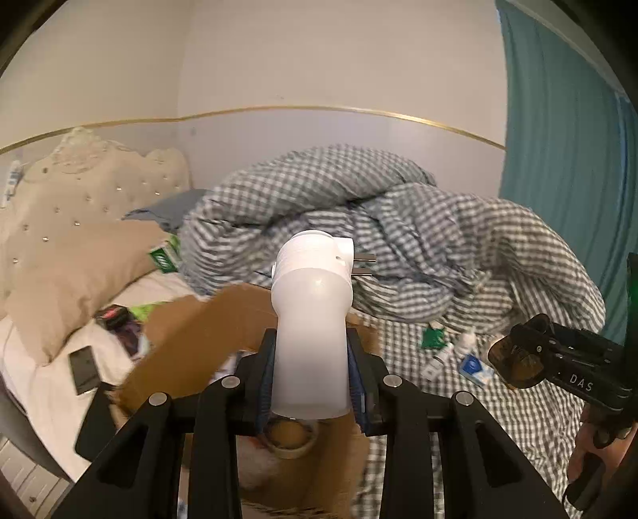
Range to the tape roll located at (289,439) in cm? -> About 30.3 centimeters.
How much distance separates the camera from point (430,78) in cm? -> Around 88.5 centimeters.
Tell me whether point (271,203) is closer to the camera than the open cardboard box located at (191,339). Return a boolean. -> False
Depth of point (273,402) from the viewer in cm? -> 8.8 centimeters, roughly.
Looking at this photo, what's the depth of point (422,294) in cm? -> It's about 54.2 centimeters away.
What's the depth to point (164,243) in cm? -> Roughly 65.7 centimeters.
